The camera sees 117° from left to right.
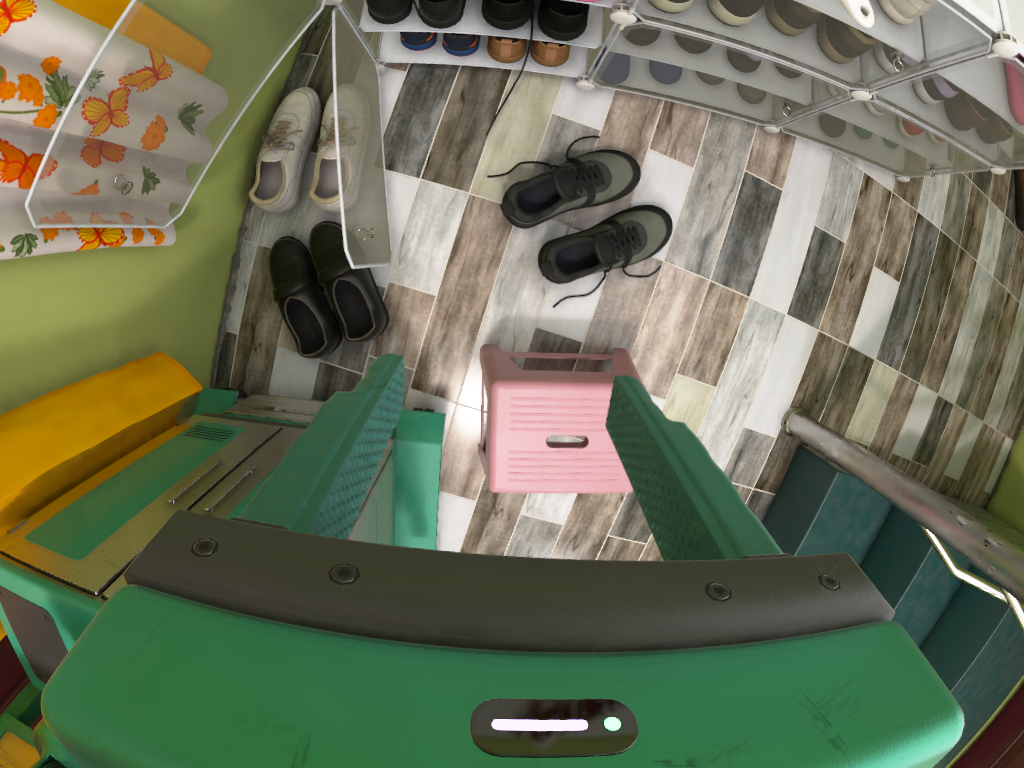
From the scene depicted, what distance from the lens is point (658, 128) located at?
0.931 meters

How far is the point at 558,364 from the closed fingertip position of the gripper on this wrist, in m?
0.850

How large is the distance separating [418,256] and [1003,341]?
1809mm

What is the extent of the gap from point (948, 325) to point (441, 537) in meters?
1.529

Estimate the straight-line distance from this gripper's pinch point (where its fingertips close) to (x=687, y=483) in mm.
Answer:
98

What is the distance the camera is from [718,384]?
107.6 centimetres

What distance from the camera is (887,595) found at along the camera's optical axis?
893 millimetres

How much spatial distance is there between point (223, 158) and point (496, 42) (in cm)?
55.7

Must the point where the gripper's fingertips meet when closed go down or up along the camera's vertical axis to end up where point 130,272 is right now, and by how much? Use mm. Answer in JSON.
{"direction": "up", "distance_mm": 178}

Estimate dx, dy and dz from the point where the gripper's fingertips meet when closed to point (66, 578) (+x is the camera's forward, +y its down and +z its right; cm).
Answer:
(10.9, 18.1, -42.1)

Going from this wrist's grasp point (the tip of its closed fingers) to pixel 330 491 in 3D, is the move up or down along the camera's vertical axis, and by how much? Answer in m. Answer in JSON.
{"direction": "down", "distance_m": 0.021}

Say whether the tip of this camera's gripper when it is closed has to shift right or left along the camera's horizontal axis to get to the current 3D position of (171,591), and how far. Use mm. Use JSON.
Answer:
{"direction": "left", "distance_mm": 48}

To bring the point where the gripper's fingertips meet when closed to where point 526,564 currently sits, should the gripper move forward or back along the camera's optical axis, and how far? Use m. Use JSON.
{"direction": "back", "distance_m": 0.133}

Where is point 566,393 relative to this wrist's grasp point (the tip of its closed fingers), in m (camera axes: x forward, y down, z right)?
(0.625, 0.013, 0.093)

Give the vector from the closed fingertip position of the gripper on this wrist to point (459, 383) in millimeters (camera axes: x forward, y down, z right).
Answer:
(846, -4, -109)

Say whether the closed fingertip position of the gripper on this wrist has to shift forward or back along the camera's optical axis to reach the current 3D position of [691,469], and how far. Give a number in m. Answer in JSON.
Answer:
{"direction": "back", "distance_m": 0.076}

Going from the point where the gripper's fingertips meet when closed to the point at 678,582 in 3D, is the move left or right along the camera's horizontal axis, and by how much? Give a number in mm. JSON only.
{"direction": "right", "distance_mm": 29}

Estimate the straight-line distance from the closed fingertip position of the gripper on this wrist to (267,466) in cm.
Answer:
56.2

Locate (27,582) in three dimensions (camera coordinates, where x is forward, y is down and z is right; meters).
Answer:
(0.291, 0.190, -0.463)

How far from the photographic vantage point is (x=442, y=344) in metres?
1.032
